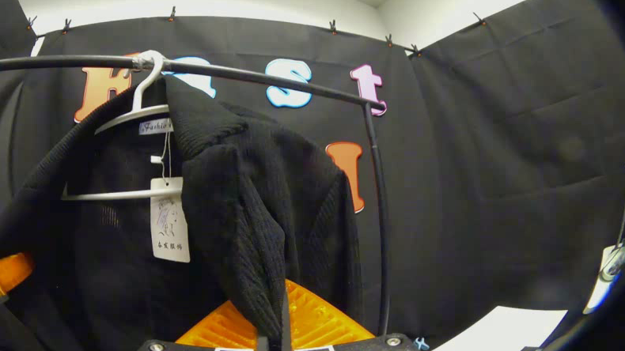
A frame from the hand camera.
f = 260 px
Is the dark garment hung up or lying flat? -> The dark garment is hung up on a hanger.
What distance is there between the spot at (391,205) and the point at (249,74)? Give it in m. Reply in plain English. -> Approximately 0.926 meters.
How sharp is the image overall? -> Slightly soft and grainy.
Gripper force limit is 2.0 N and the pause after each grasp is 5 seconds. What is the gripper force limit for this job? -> The gripper force limit is 2.0 N.
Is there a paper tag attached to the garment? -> Yes, there is.
